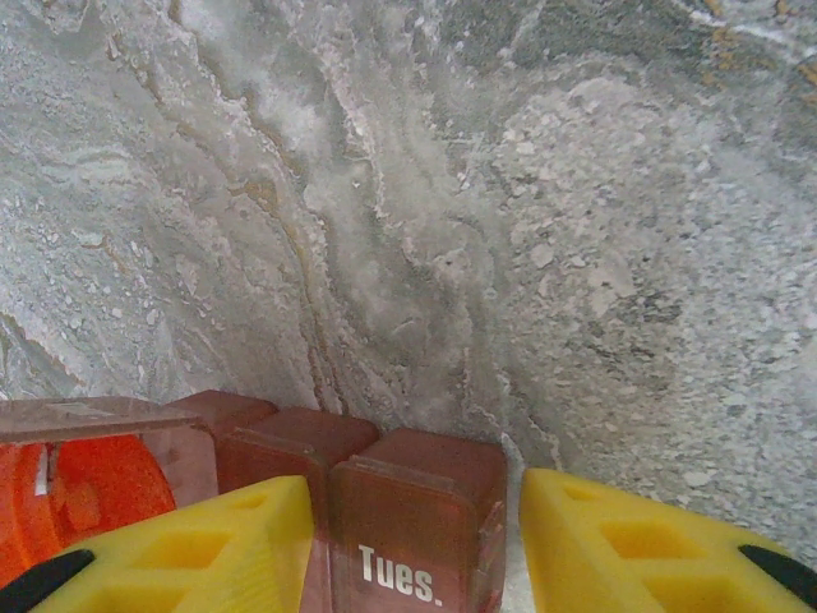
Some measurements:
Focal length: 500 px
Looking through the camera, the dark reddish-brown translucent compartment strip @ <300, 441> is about 98 millimetres away.
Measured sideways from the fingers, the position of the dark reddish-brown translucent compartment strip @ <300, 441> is 22 millimetres left.
